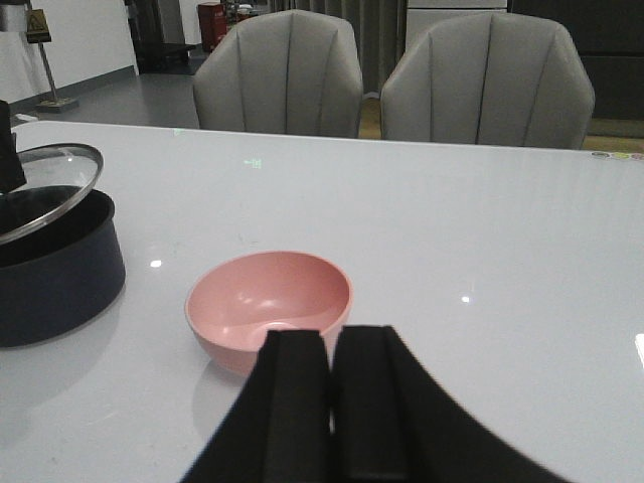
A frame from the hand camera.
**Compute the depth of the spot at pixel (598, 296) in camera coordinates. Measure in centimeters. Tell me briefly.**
The z-distance from the camera to the spot at pixel (598, 296) is 48.7 centimeters.

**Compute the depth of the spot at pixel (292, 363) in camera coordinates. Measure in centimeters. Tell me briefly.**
The z-distance from the camera to the spot at pixel (292, 363) is 9.5 centimeters.

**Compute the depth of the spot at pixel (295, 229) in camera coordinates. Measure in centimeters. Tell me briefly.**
The z-distance from the camera to the spot at pixel (295, 229) is 62.4 centimeters.

